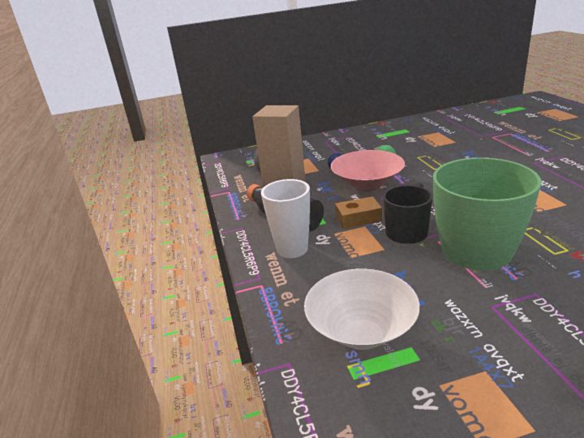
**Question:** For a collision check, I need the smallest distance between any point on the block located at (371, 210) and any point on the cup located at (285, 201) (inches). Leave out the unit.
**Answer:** 3

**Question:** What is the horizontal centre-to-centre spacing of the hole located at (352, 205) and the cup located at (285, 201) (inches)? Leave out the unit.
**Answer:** 5

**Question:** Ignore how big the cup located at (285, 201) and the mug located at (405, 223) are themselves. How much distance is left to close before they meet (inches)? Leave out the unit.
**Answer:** 4

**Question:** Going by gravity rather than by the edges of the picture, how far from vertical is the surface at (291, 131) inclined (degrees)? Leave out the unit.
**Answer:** 1

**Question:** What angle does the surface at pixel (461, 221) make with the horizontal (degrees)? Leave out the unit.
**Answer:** 83

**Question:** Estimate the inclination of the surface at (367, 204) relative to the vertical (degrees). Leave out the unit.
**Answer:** 90

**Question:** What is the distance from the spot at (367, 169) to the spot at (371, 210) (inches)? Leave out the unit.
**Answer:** 7

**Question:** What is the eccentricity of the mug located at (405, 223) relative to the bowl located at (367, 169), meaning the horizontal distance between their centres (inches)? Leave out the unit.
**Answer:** 7

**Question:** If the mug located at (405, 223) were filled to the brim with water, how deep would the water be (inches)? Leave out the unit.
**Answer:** 2

